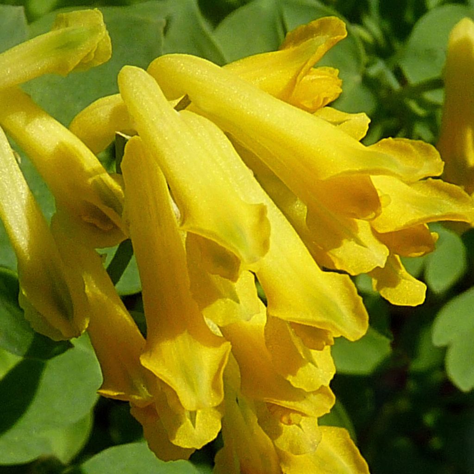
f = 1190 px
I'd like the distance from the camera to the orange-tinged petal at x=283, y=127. about 2.4 inches
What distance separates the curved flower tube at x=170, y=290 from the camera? about 2.4 inches
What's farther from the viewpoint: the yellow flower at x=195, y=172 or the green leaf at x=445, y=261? the green leaf
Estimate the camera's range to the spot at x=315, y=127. about 2.4 inches
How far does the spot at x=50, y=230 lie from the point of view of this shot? about 2.5 inches
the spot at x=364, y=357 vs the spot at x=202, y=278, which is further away the spot at x=364, y=357
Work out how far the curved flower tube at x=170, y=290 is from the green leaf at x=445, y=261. about 1.7 inches
